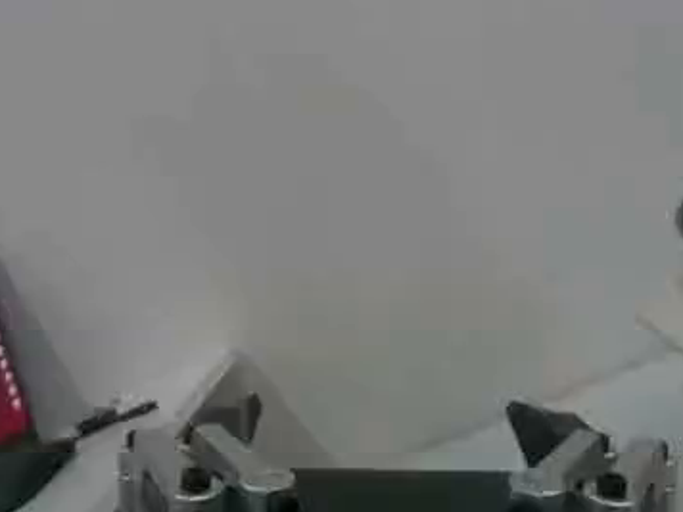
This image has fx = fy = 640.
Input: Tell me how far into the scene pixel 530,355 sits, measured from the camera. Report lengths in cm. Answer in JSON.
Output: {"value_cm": 68.0}
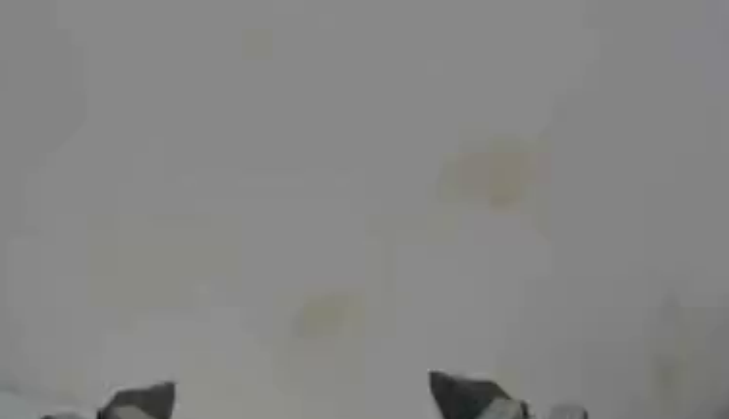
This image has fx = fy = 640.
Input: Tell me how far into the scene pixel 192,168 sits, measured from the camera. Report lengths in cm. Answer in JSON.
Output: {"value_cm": 63.6}
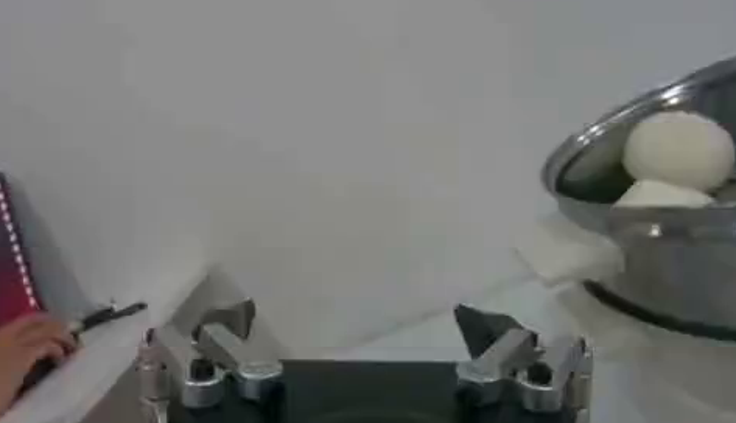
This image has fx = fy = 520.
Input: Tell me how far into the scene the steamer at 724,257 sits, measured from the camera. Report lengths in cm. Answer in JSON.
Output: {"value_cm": 24.6}
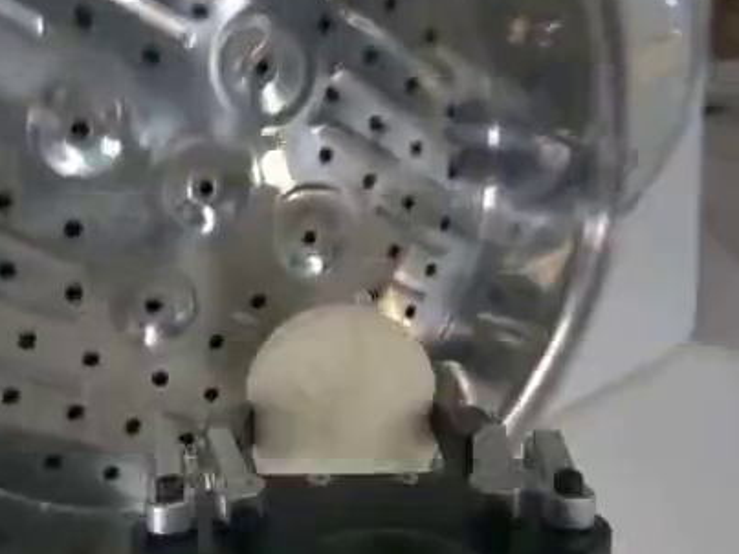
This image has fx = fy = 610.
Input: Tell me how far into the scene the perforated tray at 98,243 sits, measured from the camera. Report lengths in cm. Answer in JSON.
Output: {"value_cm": 22.2}
